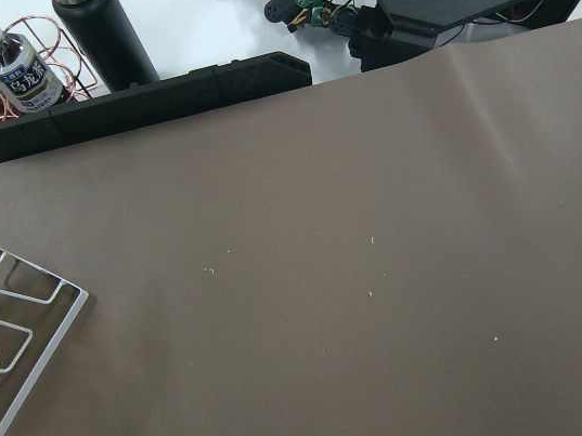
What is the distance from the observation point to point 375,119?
1.839ft

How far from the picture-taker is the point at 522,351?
451 millimetres

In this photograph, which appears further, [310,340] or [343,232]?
[343,232]

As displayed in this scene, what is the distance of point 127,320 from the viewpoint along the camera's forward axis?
49.7 centimetres

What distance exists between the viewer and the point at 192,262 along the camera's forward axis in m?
0.515

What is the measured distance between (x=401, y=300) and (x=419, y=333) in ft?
0.114

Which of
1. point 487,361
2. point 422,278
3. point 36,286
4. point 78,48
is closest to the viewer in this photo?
point 487,361

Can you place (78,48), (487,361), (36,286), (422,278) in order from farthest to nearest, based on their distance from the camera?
(78,48), (36,286), (422,278), (487,361)

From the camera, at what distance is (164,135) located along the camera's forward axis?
57.9 cm

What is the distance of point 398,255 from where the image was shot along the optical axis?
49.7 centimetres

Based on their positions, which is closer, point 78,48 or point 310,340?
point 310,340

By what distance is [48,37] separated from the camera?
753 millimetres

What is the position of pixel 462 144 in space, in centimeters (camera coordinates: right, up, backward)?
(18.2, 7.8, -53.8)

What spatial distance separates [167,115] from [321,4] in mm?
282

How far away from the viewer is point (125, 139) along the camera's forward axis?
22.93 inches

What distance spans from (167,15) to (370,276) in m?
0.538

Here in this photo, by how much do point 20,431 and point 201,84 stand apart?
0.387 m

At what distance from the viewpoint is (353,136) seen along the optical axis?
1.819ft

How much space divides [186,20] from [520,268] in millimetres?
591

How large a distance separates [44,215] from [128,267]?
12.1 cm

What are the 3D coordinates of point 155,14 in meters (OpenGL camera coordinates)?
(-0.209, 0.315, -0.781)

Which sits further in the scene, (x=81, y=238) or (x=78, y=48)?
(x=78, y=48)

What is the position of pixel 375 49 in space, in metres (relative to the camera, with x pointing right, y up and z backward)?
(0.104, 0.208, -0.621)
